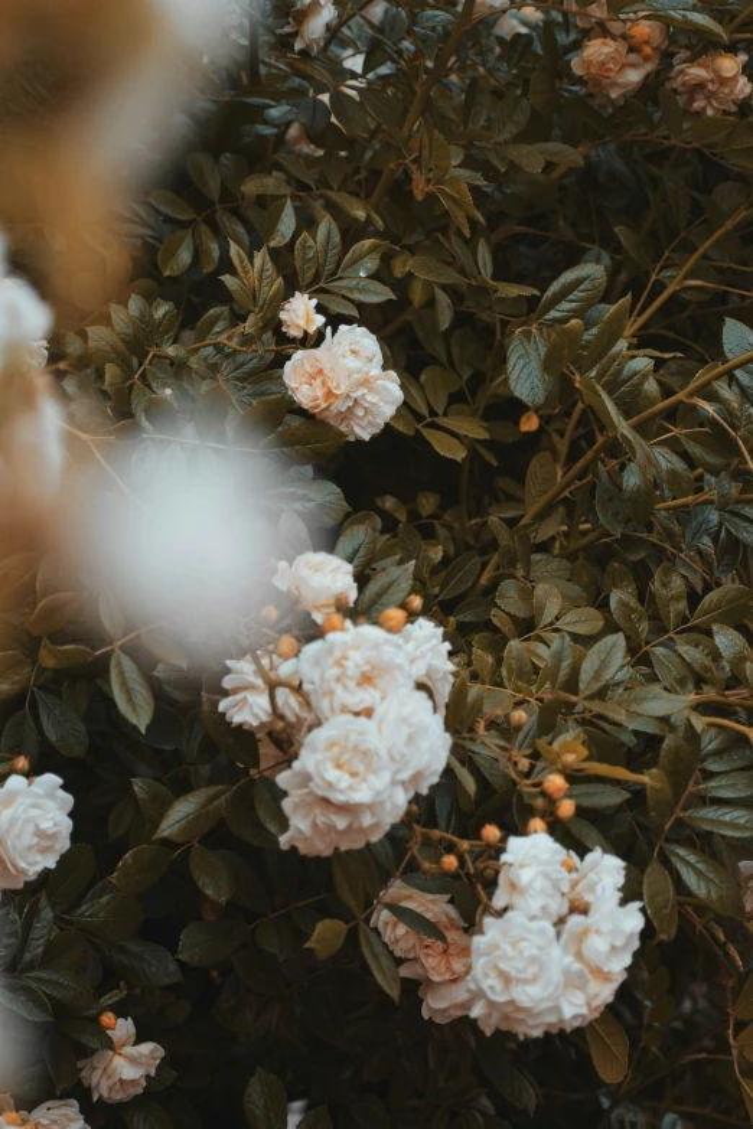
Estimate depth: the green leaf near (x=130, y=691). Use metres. 0.850
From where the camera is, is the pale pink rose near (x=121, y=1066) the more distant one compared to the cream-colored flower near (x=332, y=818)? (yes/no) Yes
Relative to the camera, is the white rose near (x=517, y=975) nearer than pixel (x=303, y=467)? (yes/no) Yes
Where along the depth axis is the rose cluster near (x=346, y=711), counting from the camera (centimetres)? 77.1
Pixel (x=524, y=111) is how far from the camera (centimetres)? 109.9
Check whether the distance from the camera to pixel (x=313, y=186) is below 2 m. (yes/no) Yes
